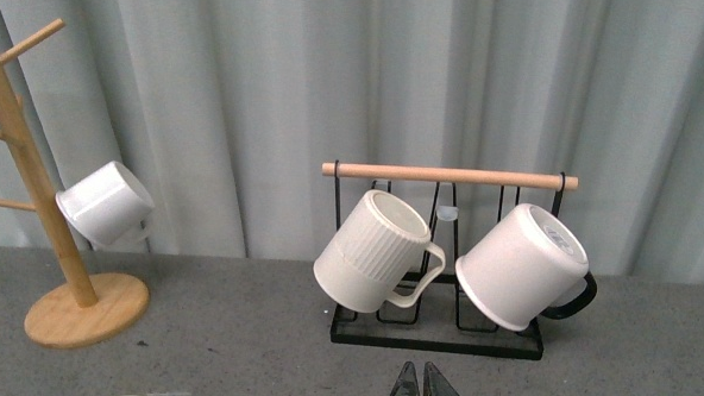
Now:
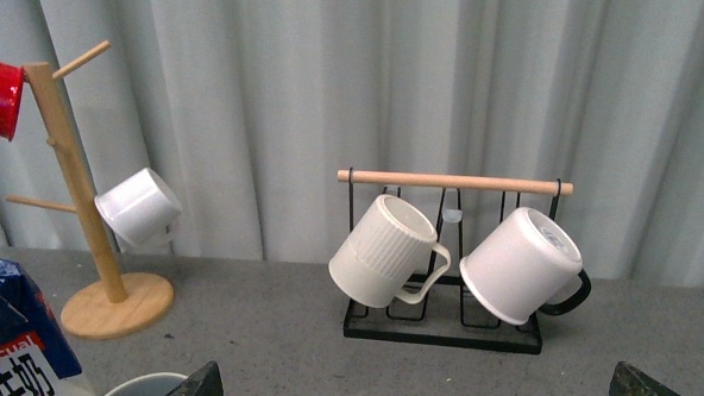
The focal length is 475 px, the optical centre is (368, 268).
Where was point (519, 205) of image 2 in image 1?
[518, 199]
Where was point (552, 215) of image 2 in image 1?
[555, 211]
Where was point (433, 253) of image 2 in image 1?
[426, 253]
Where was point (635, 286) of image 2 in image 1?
[639, 283]
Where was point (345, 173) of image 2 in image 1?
[330, 166]
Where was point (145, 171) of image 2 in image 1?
[112, 165]
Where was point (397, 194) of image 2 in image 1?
[387, 188]
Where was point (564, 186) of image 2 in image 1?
[568, 180]
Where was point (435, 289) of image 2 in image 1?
[429, 289]
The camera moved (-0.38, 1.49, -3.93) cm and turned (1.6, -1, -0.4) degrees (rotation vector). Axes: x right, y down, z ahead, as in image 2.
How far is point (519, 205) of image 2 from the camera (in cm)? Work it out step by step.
Same point in image 1: (518, 199)
Lens distortion: small
Without the rotation = (518, 199) rotated by (-1.6, 1, 0.4) degrees = (527, 213)
Parallax in x = 527 − 519 = 8 px, too small to triangulate
Depth ≈ 51.9 cm
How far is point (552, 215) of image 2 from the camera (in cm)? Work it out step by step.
Same point in image 1: (555, 211)
Lens distortion: small
Without the rotation = (555, 211) rotated by (-1.6, 1, 0.4) degrees = (564, 225)
Parallax in x = 564 − 552 = 12 px
Pixels from centre = 564 − 368 = 196 px
Depth = (focal length × move right − pixels from centre × move ahead) / parallax = (475 × (-0.38) − 196 × (-3.93)) / 12 = (-180.5 − (-770.28)) / 12 = 589.78 / 12 = 49.1 cm
